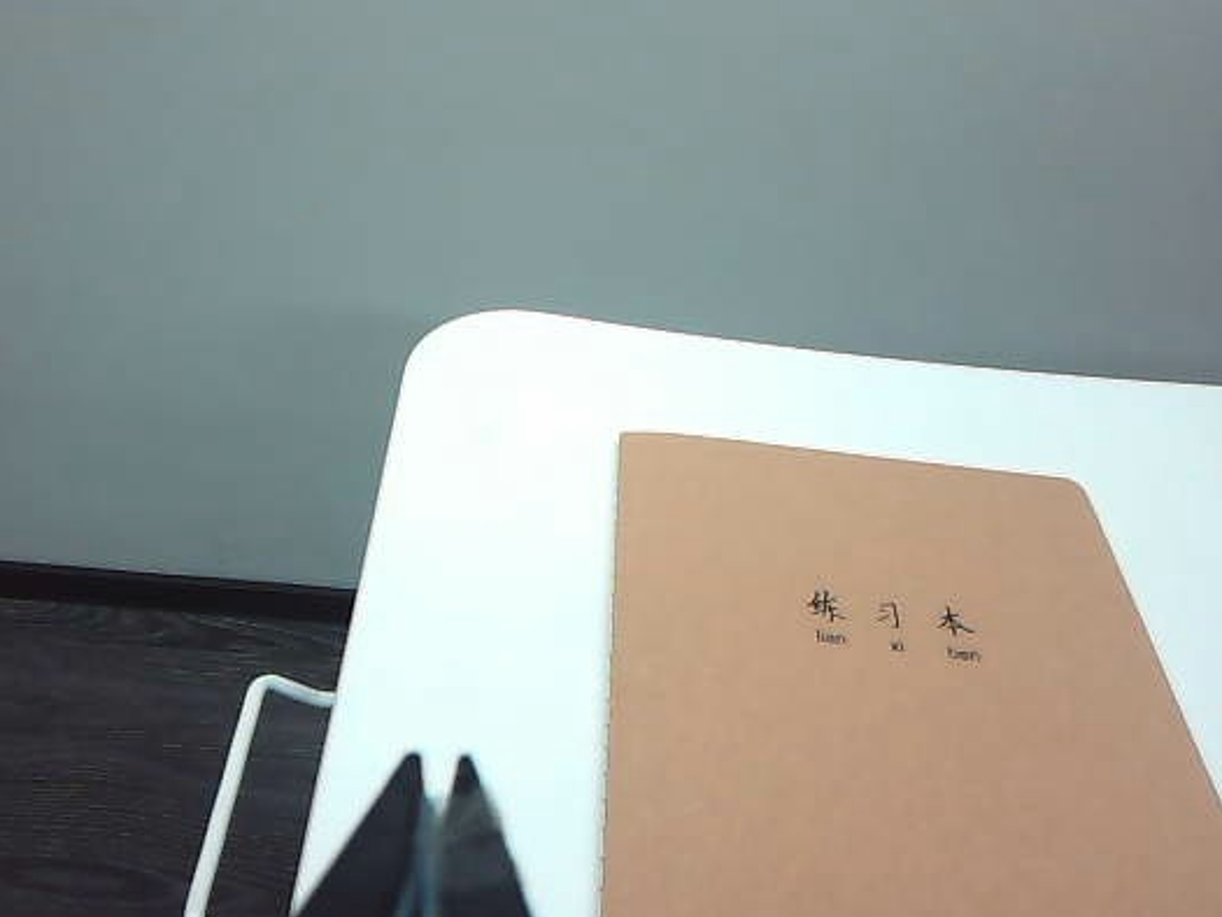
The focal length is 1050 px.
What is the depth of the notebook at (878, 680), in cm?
34.1
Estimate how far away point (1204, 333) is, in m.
0.862
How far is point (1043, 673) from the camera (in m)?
0.341
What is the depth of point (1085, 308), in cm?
85.7
